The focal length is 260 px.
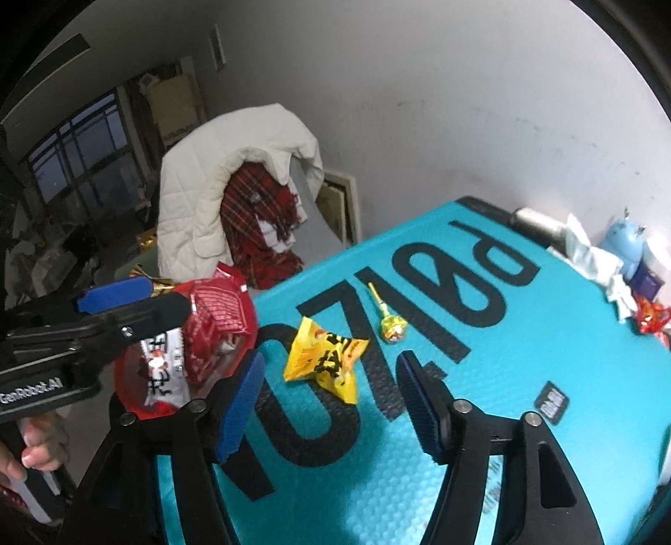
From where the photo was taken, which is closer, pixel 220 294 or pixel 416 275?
pixel 220 294

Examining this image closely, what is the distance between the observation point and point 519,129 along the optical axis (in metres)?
0.313

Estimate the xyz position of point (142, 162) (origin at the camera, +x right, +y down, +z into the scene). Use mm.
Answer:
(-2328, -1544, 2291)

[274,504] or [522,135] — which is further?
[522,135]

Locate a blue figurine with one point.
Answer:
[627, 247]

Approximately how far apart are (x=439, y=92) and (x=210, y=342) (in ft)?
2.004

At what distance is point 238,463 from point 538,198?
0.605m

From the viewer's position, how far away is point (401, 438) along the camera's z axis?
0.180m

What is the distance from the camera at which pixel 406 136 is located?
1.832 feet

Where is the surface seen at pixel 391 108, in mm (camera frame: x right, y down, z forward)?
(158, -460, 540)

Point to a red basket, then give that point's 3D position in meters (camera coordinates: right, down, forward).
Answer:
(126, 377), at (-0.215, 0.095, 0.197)

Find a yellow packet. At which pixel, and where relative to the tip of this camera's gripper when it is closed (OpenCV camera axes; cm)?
[327, 360], offset (-0.3, 2.4, 7.6)

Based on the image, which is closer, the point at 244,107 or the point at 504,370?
the point at 504,370

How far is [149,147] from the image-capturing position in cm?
216.9

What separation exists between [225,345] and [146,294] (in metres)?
0.077

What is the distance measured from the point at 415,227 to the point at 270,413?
339 mm

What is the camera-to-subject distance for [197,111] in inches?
81.27

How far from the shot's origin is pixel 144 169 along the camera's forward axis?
2351 mm

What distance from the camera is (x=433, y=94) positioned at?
1.384 feet

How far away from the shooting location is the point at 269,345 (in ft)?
0.887
